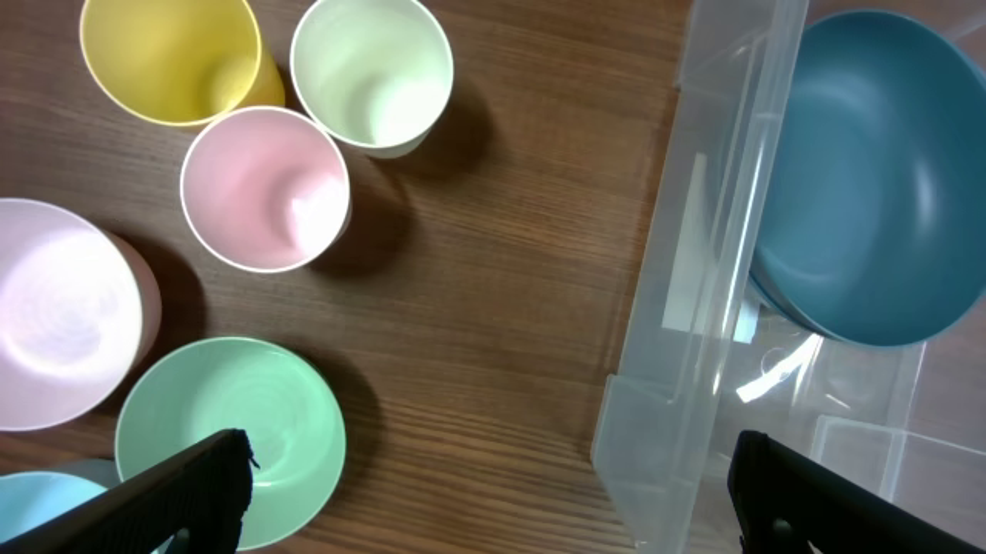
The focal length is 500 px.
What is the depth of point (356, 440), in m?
0.324
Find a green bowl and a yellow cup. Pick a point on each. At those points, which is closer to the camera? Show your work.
Green bowl: pixel (231, 382), depth ≈ 31.1 cm
Yellow cup: pixel (179, 62), depth ≈ 27.7 cm
Compare the depths: 27.7 < 31.1
Answer: yellow cup
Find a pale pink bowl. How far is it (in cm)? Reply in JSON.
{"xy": [265, 177], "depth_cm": 29.9}
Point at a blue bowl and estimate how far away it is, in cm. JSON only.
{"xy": [868, 266], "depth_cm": 35.5}
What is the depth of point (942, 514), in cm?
38.5
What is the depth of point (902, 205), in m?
0.352
